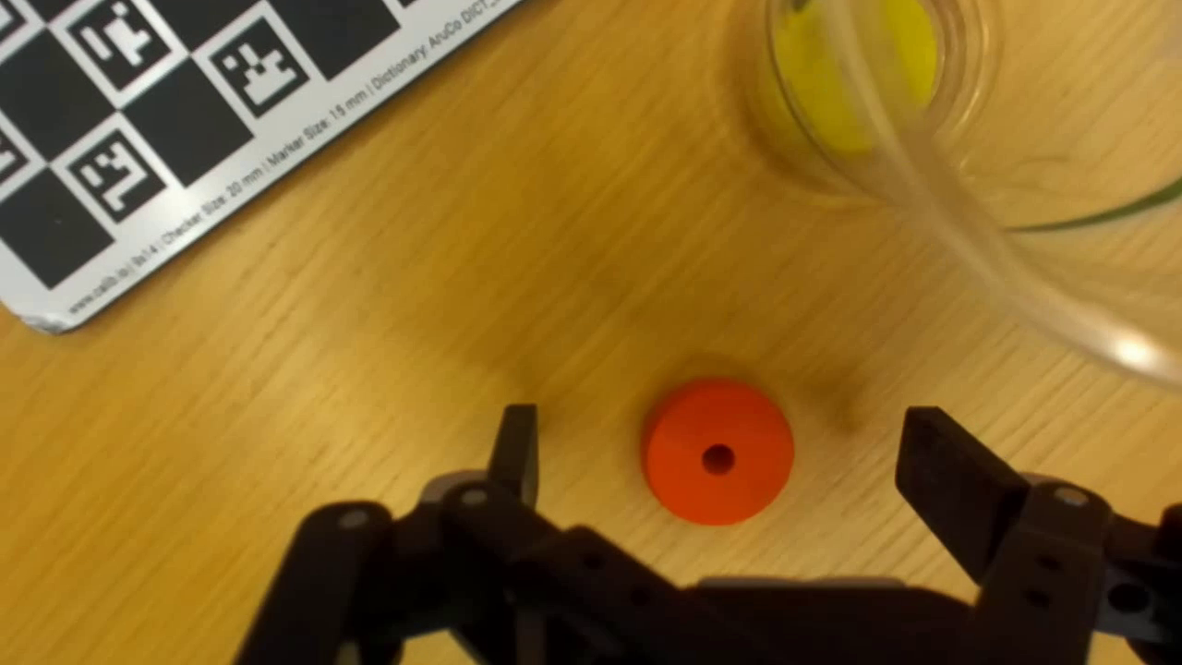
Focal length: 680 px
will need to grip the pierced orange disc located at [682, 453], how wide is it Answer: It measures about 0.037 metres.
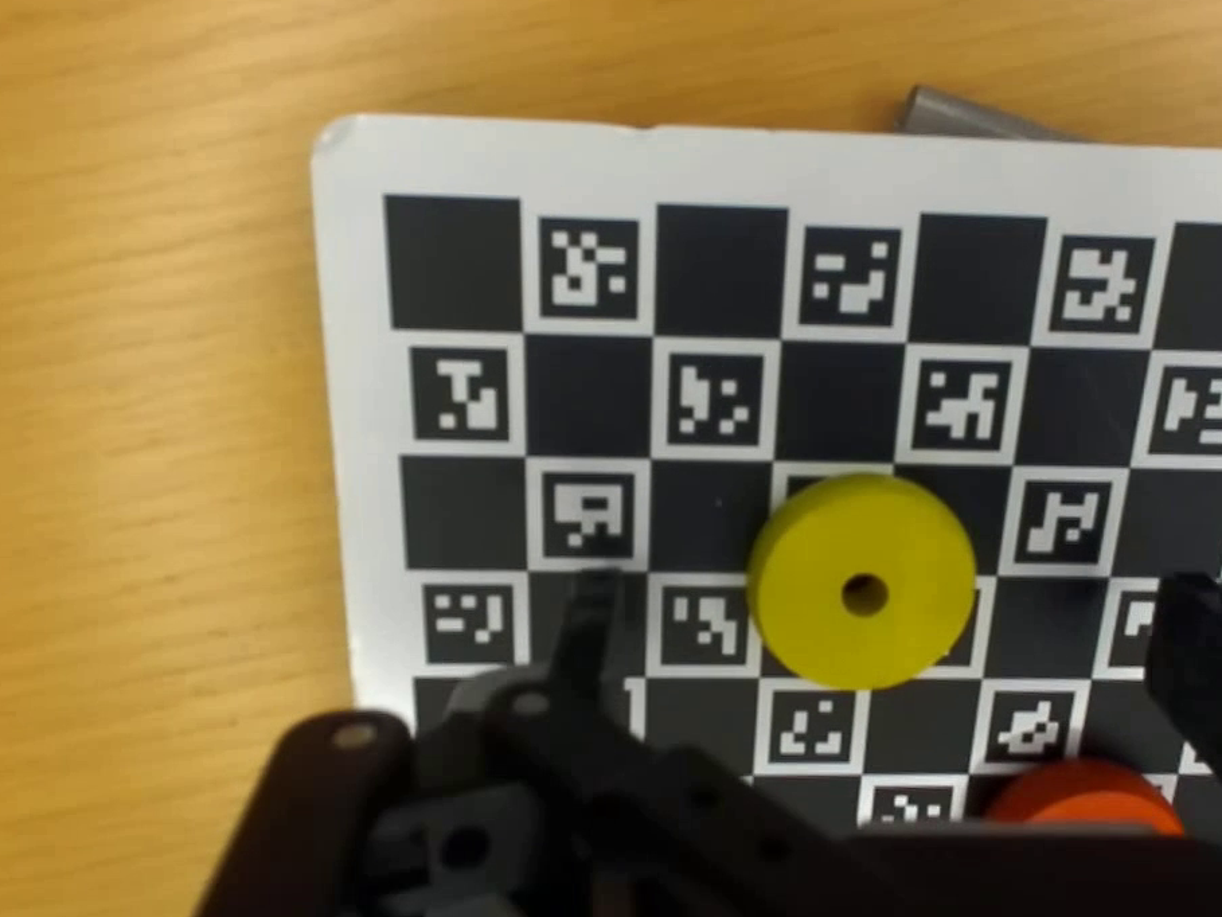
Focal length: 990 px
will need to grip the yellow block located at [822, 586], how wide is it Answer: It measures about 0.037 metres.
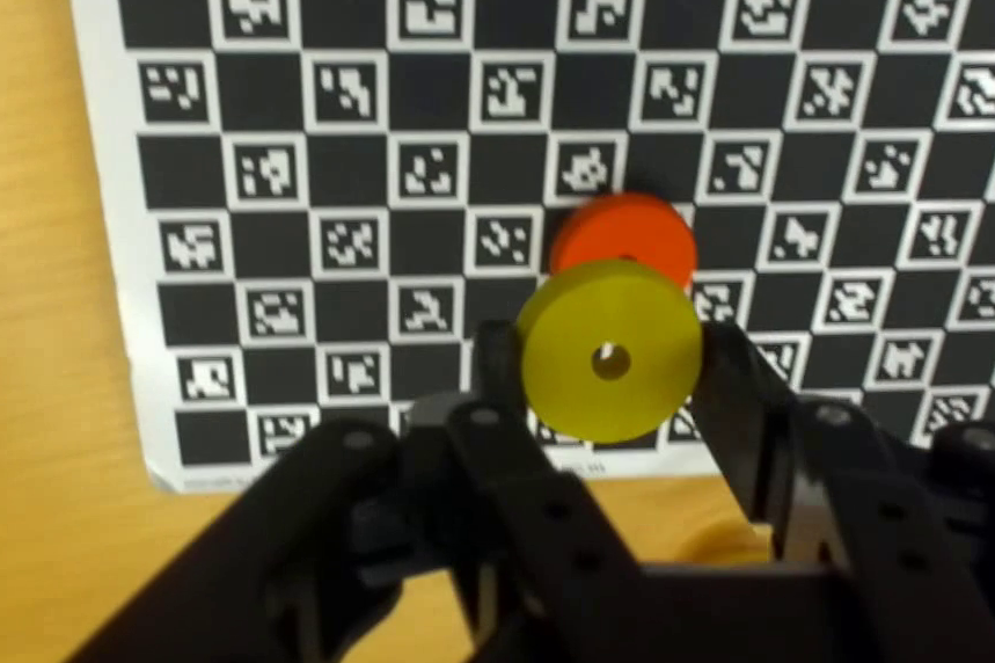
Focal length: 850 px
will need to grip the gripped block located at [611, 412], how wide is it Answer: It measures about 0.036 metres.
